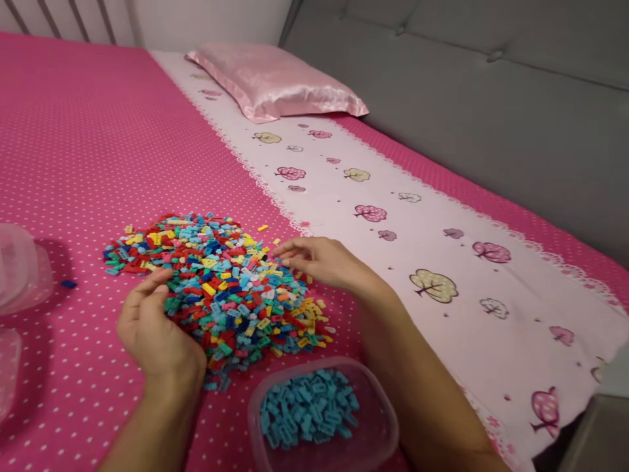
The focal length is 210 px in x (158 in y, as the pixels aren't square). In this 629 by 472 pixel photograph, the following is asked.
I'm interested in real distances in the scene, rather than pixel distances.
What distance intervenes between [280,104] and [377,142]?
0.363m

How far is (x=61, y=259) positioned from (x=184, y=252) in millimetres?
153

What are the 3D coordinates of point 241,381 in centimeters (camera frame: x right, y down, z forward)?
(-7.4, 19.8, 19.7)

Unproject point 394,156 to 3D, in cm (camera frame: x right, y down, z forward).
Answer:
(23.8, -32.7, 73.5)

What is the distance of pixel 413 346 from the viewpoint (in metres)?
0.214

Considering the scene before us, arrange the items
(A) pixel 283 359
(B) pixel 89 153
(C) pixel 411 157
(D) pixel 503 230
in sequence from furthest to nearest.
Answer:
1. (C) pixel 411 157
2. (D) pixel 503 230
3. (B) pixel 89 153
4. (A) pixel 283 359

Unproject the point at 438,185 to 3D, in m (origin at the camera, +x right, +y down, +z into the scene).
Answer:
(0.328, -0.184, 0.677)

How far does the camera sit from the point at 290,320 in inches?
9.32

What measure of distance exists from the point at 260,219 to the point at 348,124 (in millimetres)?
719

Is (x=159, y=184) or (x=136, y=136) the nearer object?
(x=159, y=184)

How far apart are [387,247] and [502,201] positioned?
0.461m

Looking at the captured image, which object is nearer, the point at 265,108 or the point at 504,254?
the point at 504,254

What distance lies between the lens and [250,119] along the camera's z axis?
2.109ft

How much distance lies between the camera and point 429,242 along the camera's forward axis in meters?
0.488

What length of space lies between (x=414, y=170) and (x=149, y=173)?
27.92 inches

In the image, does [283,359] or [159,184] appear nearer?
[283,359]

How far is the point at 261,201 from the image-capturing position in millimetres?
396

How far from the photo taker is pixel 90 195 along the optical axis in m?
0.258

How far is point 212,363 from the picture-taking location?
0.597ft

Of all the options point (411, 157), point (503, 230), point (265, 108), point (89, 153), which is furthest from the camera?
point (411, 157)

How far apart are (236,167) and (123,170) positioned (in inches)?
8.84

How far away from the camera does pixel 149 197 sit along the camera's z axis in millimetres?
300

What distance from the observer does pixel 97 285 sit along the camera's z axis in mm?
189
